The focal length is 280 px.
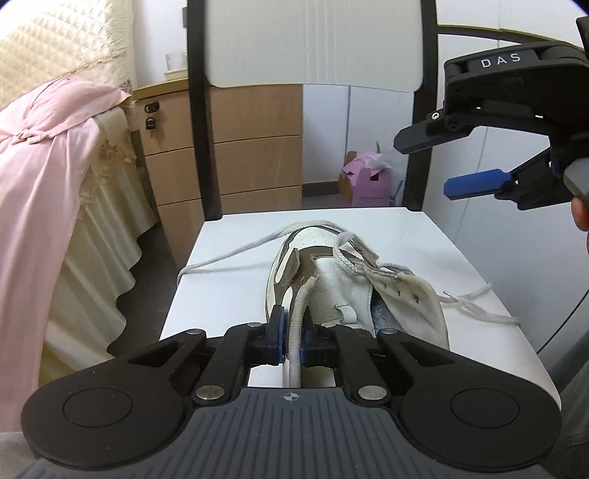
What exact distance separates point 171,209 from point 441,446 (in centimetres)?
75.8

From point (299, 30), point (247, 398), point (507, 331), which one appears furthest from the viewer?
point (299, 30)

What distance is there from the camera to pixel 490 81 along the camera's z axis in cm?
8.5

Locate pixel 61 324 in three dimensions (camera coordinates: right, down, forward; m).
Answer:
(-0.361, 0.123, 0.310)

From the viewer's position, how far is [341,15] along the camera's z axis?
0.260 m

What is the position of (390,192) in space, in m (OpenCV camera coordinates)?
(0.313, -0.169, 0.820)

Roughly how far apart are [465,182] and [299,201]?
1.999 feet

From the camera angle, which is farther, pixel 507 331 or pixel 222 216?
pixel 222 216

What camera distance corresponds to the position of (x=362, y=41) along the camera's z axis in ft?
0.920

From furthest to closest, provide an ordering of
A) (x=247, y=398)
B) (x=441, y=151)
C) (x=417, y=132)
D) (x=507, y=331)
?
1. (x=441, y=151)
2. (x=507, y=331)
3. (x=417, y=132)
4. (x=247, y=398)

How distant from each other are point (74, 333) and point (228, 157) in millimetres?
521

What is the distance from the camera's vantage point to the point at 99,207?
20.71 inches

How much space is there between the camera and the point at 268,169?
69.6 cm

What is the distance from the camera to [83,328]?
0.373 meters

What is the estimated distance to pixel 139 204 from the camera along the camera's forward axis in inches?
29.13

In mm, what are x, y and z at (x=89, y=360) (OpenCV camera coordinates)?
(-329, 186, 334)

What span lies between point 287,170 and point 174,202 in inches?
12.29

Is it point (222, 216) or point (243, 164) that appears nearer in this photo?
point (222, 216)

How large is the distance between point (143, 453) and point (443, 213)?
2.462ft

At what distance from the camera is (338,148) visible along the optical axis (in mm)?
1177

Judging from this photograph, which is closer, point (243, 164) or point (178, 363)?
point (178, 363)

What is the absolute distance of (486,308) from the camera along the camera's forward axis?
0.791 ft

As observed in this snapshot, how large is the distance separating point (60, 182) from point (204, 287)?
36.5 centimetres
